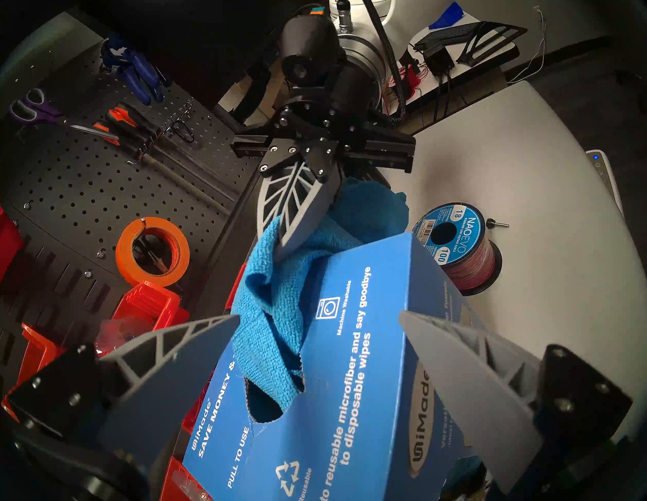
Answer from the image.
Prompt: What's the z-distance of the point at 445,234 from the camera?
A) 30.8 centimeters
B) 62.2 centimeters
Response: A

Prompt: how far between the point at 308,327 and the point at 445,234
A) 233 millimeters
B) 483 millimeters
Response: A

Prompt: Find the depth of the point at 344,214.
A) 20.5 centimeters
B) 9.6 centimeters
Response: A

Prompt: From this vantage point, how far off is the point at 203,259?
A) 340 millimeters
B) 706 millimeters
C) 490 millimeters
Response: C

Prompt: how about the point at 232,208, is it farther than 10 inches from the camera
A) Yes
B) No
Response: A

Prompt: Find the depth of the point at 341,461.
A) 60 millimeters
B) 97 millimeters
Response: B

